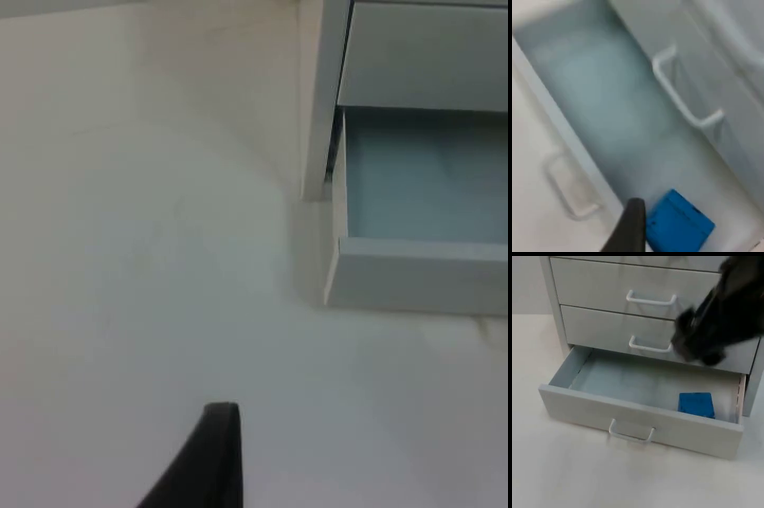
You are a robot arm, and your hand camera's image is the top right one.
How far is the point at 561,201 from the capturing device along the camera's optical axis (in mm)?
345

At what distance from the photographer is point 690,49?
254mm

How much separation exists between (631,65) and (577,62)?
0.223 ft

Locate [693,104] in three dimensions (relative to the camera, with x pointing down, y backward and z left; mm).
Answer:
(-20, -290, -50)

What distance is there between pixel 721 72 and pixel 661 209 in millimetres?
134

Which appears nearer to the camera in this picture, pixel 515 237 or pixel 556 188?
pixel 515 237

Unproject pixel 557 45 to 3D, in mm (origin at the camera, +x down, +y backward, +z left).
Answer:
(-95, -380, 94)

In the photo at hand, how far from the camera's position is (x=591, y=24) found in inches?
15.13

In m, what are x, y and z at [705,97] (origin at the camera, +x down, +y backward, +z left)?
(-0.024, -0.275, -0.057)

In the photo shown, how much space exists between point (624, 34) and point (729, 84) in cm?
20.7

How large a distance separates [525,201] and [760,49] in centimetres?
26.8

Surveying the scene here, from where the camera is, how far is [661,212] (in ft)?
0.966

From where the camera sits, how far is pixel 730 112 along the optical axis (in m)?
0.262

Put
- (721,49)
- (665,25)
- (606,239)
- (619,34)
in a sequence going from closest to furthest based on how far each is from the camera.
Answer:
(721,49)
(665,25)
(606,239)
(619,34)

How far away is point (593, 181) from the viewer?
27.7 centimetres

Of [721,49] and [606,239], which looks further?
[606,239]

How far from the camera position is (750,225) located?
1.131ft

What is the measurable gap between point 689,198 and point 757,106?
0.155m

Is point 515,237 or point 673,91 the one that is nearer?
point 673,91

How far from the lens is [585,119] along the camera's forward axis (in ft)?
1.197

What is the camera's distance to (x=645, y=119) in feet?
1.246

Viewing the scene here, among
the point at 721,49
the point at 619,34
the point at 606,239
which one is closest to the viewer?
the point at 721,49

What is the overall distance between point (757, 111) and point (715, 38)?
61 mm
